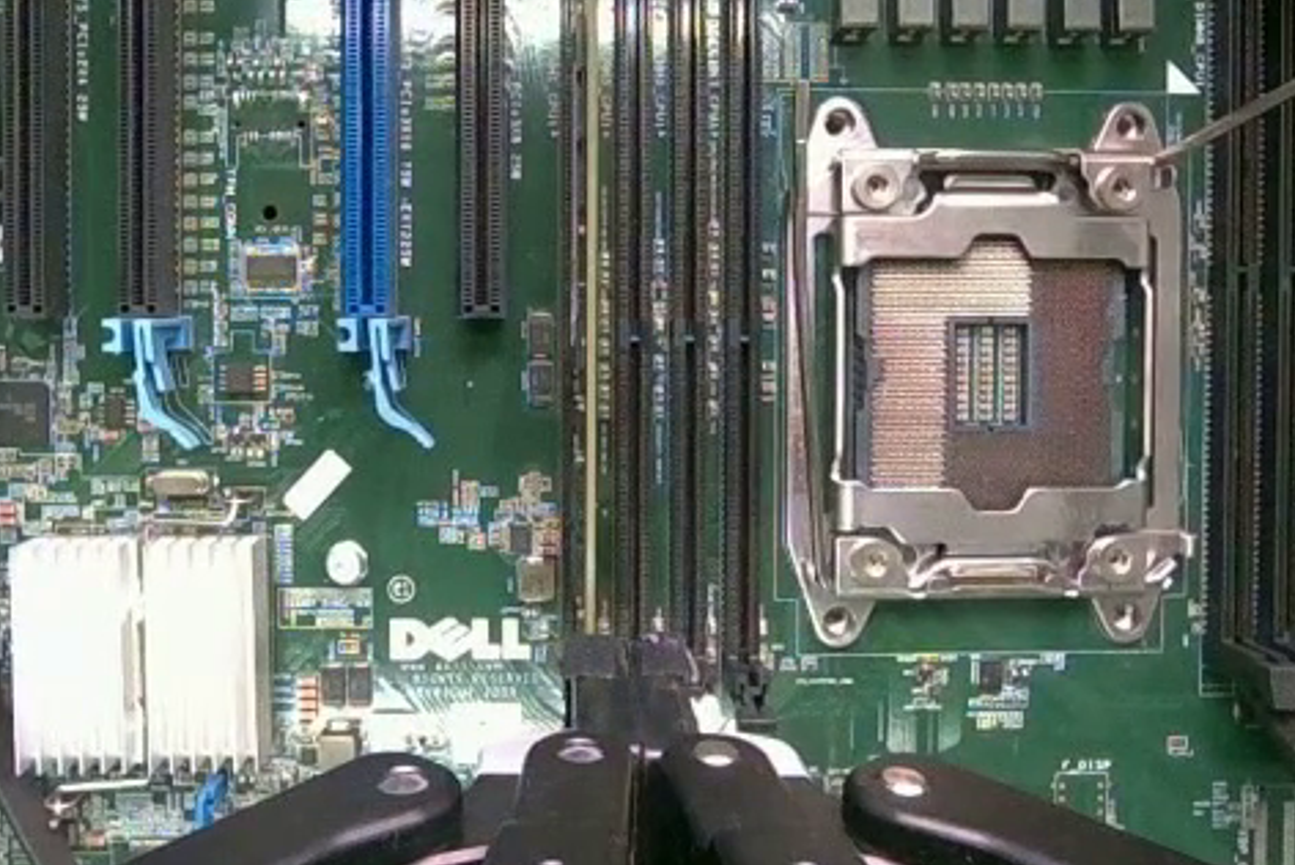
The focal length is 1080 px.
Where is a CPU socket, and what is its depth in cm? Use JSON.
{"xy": [983, 297], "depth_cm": 20.2}
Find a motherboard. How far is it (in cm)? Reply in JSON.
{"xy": [758, 358], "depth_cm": 20.1}
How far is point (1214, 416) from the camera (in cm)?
20.5
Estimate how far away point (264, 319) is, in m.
0.20
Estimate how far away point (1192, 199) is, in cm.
20.6
